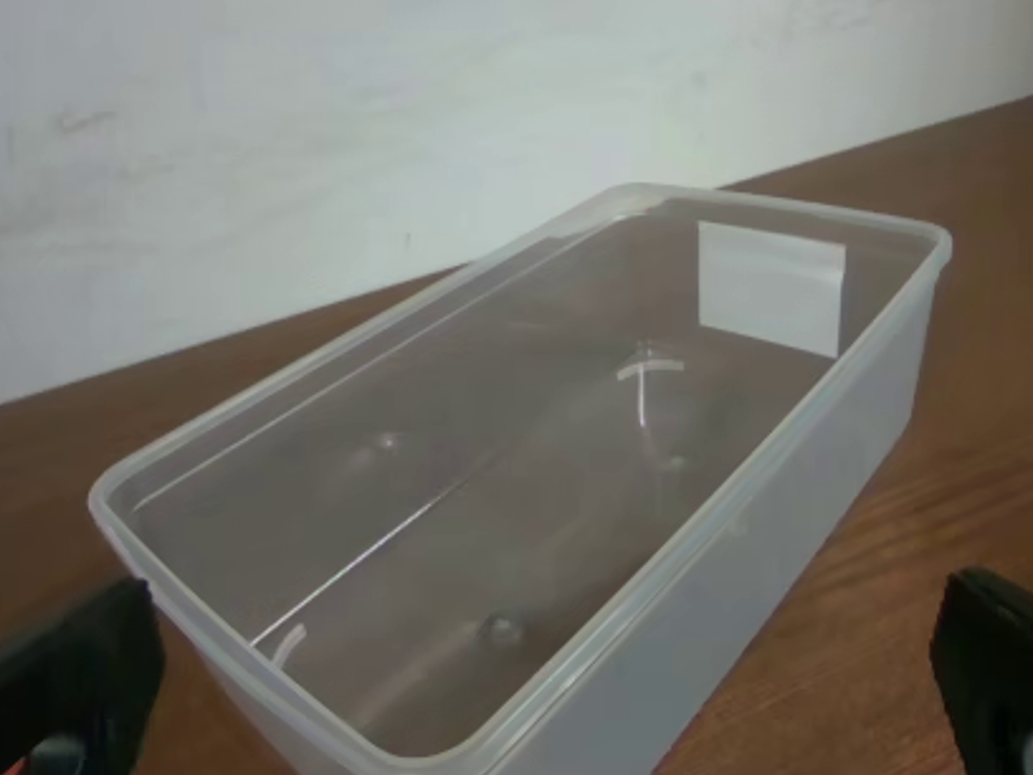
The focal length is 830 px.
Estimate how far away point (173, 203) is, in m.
0.559
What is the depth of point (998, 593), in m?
0.084
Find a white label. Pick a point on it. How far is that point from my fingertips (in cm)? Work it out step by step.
Where the fingertips would meet: pixel (544, 617), depth ≈ 9.5 cm
White label: pixel (770, 279), depth ≈ 42.5 cm
Ahead = object depth - fingertip depth = 42.5 - 9.5 = 33.0 cm
Right of the fingertips ≈ 11.3 cm
Down from the fingertips ≈ -5.8 cm
Total distance = sqrt(ahead^2 + right^2 + down^2) = sqrt(33.0^2 + 11.3^2 + (-5.8)^2) = 35.4 cm
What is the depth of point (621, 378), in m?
0.474
